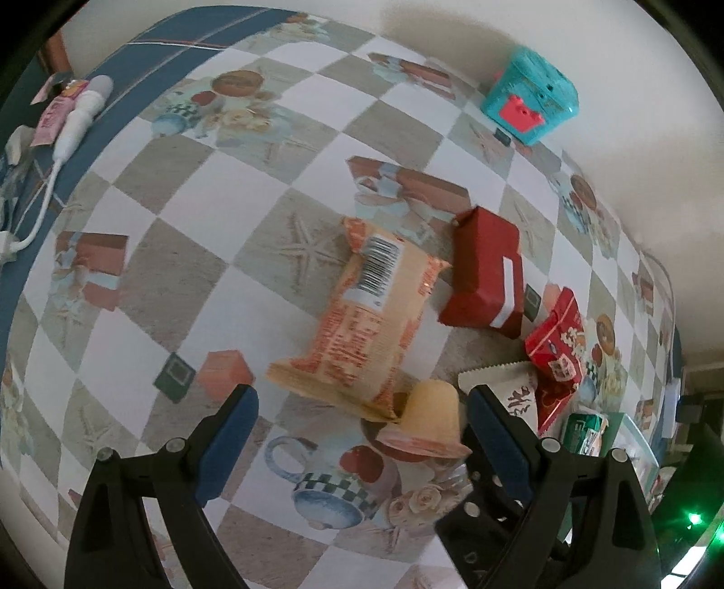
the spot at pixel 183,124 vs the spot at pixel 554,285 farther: spot at pixel 554,285
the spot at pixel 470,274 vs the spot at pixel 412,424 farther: spot at pixel 470,274
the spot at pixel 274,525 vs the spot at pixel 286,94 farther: spot at pixel 286,94
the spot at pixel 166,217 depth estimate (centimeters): 13.9
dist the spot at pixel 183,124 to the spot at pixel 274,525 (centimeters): 29.1
